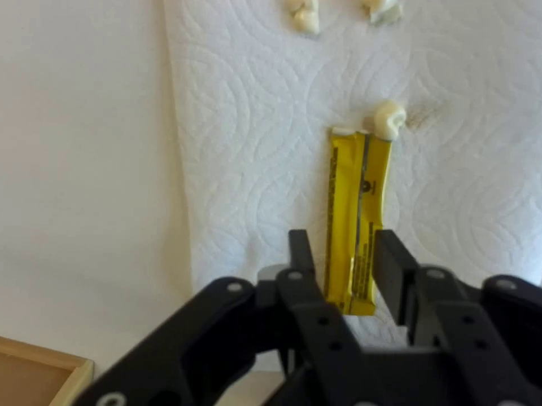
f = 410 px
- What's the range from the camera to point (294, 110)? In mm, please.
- about 189 mm
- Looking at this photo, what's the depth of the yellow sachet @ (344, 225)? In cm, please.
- about 20.3 cm
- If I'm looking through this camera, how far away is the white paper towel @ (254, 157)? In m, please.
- about 0.198 m
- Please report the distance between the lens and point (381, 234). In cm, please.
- about 16.2 cm
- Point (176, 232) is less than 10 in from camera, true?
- yes
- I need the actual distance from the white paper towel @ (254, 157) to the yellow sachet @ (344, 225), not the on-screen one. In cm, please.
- about 5.5 cm
